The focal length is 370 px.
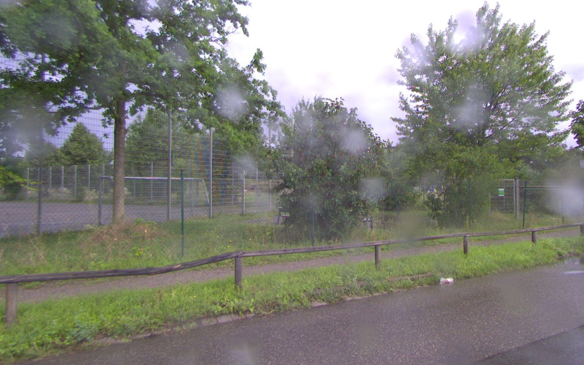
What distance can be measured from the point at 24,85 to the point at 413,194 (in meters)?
20.6

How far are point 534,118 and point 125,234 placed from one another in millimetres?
16041

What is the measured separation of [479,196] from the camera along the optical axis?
13215 mm

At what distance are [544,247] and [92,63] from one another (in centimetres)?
1093

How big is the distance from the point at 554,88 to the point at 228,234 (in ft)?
46.2

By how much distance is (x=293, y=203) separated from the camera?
10.9 meters

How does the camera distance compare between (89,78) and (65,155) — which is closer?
(89,78)

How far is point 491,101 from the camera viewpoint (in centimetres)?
1554

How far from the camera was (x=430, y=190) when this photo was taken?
15113 mm

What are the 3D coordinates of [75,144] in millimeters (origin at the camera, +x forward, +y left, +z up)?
(47590, 26728, 4524)

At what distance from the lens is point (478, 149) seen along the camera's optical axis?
13131 millimetres

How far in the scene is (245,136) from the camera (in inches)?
435

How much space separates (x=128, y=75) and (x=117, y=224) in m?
4.03

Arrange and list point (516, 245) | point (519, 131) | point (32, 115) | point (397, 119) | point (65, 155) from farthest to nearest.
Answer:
point (65, 155), point (397, 119), point (519, 131), point (32, 115), point (516, 245)

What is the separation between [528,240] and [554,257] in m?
0.67

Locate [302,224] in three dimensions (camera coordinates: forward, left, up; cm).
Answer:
(1033, -30, -112)

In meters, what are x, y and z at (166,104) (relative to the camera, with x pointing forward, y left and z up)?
(11.03, 3.66, 2.20)

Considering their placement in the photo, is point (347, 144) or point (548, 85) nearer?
point (347, 144)

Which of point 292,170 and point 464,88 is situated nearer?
point 292,170

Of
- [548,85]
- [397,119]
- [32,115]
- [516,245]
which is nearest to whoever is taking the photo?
[516,245]

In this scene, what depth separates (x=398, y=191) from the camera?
23.2 m

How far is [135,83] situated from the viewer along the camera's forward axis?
12259mm

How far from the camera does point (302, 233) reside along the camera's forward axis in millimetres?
10250
